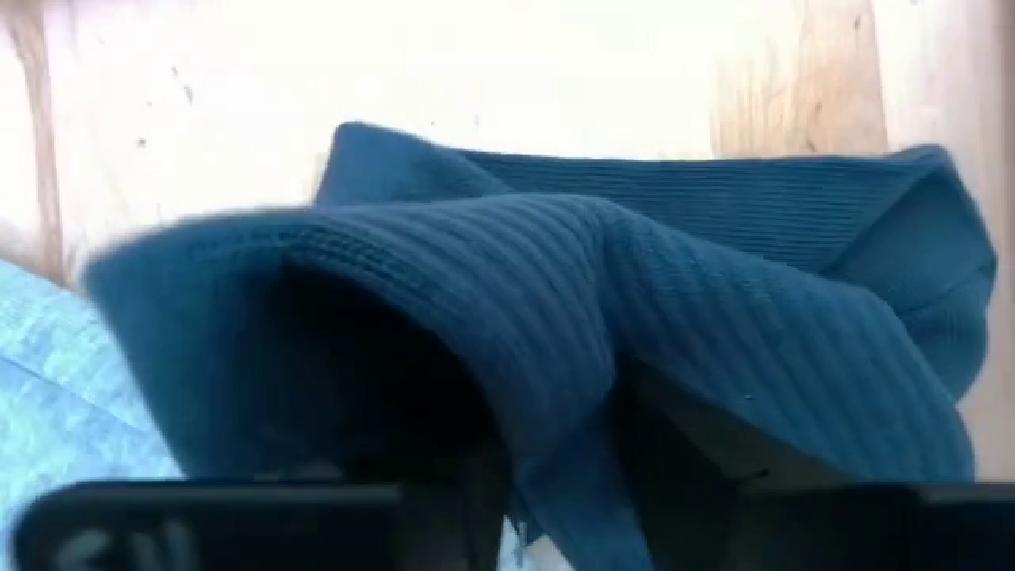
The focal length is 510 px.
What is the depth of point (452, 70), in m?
0.115
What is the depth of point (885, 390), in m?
0.102
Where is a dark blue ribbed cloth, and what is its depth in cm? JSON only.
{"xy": [784, 276], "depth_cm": 10.2}
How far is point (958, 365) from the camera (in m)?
0.116
